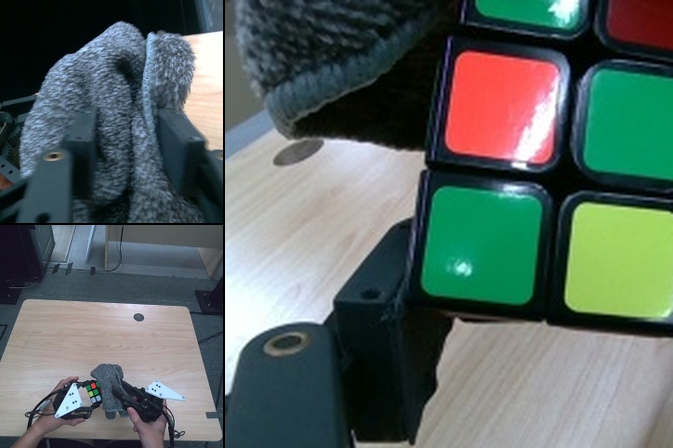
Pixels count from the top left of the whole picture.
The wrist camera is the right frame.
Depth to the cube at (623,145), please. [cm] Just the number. 7.3
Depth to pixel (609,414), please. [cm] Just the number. 18.9
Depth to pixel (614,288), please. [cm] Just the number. 7.1
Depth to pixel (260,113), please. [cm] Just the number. 166.5
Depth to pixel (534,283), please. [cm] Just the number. 7.4
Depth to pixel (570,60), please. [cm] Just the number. 7.6
